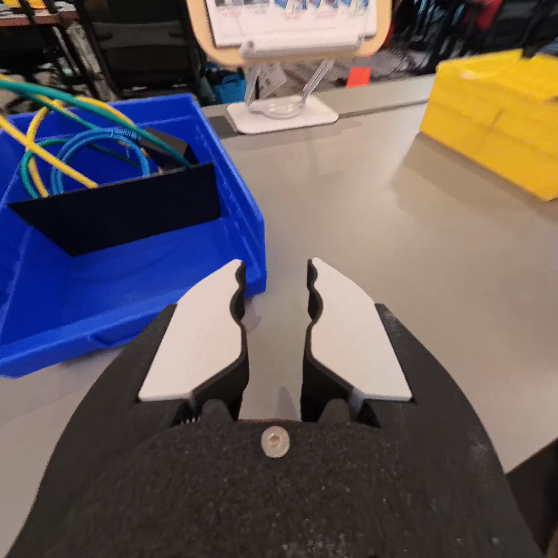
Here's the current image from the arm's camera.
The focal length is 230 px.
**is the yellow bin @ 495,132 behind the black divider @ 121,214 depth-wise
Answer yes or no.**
yes

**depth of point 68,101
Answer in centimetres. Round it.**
19 cm

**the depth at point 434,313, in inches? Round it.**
10 in

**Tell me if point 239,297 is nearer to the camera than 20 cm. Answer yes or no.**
yes

